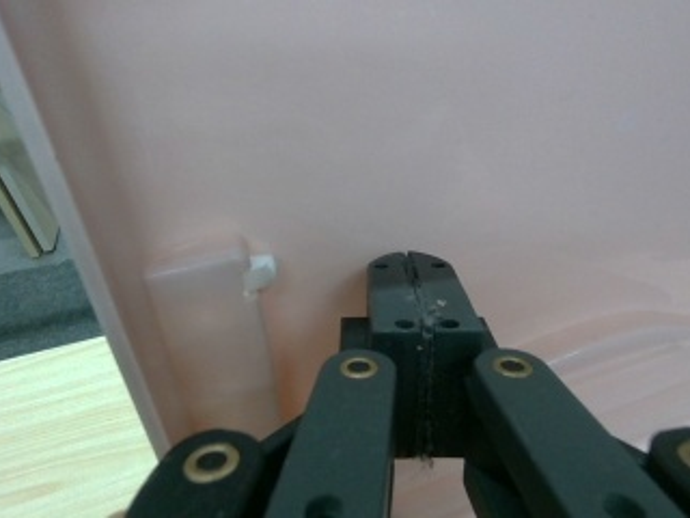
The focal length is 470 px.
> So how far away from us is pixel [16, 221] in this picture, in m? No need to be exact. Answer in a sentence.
It's about 1.35 meters away.
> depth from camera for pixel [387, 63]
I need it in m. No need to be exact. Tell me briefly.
Maybe 0.10 meters.
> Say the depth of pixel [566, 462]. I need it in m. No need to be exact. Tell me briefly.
0.05 meters from the camera.
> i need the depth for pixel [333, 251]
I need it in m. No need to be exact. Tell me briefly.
0.12 meters.
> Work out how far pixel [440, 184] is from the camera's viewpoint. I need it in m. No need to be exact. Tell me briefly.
0.13 meters.
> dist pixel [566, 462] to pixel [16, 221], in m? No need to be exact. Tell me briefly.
Estimated: 1.61 meters.
